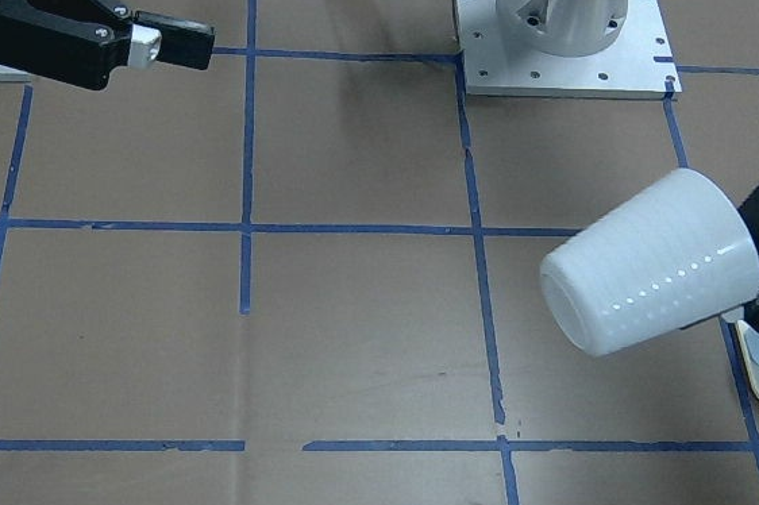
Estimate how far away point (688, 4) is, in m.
1.160
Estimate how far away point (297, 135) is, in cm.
103.1
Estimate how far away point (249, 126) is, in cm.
103.0
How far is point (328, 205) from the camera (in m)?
0.989
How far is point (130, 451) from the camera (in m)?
0.840
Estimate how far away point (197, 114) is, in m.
1.037
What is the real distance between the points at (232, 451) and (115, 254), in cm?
24.2
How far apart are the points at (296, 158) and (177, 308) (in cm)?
22.1
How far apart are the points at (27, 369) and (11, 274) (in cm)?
11.0
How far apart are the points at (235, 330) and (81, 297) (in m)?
0.155
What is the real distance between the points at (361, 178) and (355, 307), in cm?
15.5
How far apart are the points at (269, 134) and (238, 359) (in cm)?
27.7
